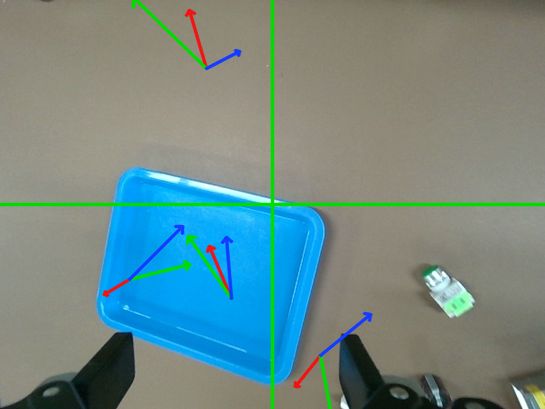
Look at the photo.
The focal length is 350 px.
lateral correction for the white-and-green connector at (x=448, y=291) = right
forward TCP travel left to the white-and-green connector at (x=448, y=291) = 269mm
